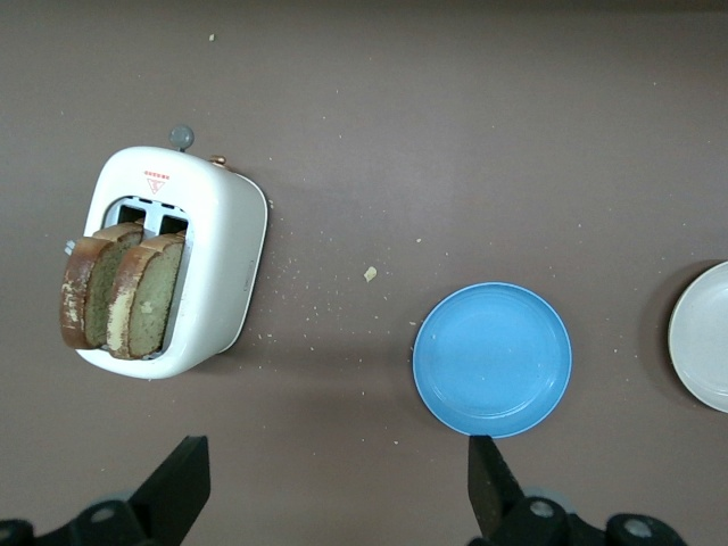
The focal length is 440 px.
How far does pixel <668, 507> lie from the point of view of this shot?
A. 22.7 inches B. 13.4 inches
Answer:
A
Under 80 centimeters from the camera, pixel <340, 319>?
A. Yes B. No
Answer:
A
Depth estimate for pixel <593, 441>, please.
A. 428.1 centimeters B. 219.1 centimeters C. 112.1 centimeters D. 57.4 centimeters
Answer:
D
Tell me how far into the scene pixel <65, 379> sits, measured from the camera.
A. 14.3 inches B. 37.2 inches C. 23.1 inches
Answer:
C
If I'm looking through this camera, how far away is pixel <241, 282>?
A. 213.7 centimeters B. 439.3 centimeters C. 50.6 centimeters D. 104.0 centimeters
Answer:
C
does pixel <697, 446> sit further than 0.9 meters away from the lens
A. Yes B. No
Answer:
B
